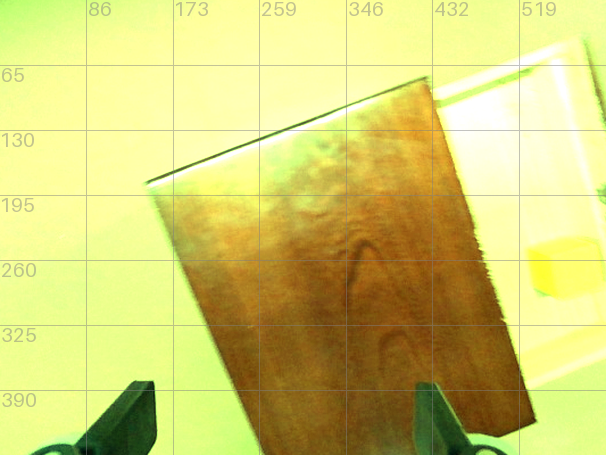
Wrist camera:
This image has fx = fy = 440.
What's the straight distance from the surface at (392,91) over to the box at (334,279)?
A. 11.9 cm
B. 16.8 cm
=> B. 16.8 cm
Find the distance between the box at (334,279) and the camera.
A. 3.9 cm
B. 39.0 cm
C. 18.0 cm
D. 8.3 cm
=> B. 39.0 cm
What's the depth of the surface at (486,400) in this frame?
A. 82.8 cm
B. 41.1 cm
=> B. 41.1 cm
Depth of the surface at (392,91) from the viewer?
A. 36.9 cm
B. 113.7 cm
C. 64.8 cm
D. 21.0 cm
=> A. 36.9 cm
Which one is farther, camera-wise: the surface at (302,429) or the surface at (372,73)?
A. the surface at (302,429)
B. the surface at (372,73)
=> B. the surface at (372,73)
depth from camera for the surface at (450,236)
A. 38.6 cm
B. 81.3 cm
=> A. 38.6 cm
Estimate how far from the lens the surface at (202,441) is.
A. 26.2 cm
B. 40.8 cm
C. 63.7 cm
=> C. 63.7 cm
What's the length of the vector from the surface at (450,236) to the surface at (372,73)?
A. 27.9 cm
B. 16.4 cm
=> A. 27.9 cm
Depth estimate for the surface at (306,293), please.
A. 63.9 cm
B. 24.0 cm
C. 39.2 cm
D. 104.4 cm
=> C. 39.2 cm
